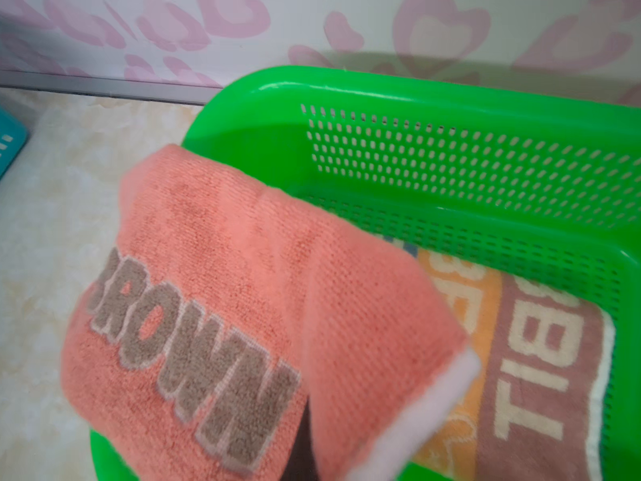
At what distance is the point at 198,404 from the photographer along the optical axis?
12.6cm

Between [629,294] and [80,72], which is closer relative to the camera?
[629,294]

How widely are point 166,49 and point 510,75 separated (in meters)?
0.345

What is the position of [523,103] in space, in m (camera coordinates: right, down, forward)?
(0.115, -0.072, 0.146)

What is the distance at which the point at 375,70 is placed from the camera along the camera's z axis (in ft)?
0.840

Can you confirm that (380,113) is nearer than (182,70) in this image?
Yes

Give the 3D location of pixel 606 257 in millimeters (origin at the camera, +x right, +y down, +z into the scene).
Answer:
(227, 13, 201)

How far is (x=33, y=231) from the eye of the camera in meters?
0.320

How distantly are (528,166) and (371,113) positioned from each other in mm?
109

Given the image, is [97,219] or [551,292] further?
[97,219]

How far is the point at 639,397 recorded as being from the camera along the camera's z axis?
18.0 centimetres

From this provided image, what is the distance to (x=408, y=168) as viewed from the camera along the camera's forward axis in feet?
0.690

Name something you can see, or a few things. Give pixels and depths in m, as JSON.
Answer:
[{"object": "striped towel", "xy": [542, 353], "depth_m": 0.179}]

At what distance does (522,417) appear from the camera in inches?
6.90

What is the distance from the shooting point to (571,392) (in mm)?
171

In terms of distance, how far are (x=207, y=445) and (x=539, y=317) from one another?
21.3 cm

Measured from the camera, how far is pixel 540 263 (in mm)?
210
